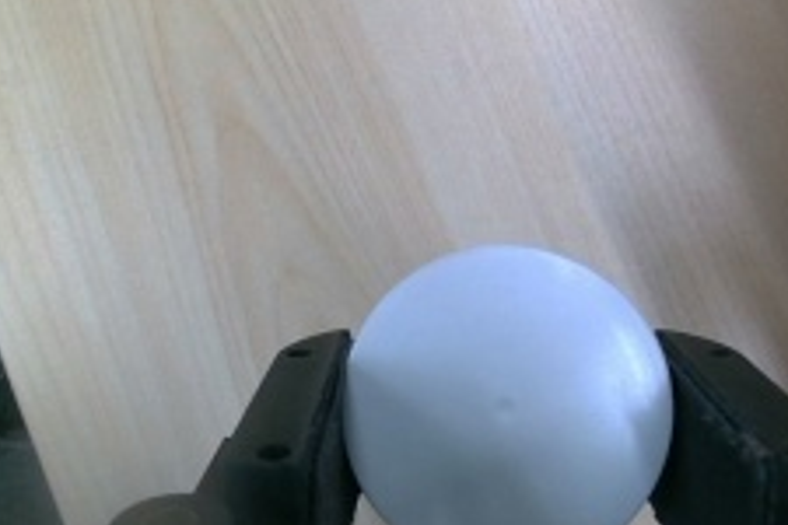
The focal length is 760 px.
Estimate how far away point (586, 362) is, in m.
0.091
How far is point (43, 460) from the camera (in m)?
0.176
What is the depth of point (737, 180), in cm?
15.8
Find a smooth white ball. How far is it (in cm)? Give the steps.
Pixel: (509, 379)
Opposite edges: (344, 409), (670, 409)
Apparent size = 670 − 344 = 326 px
Physical size ≈ 4.0 cm
Distance = focal length × physical size / apparent size = 760 × 4.0 / 326 = 9.3 cm
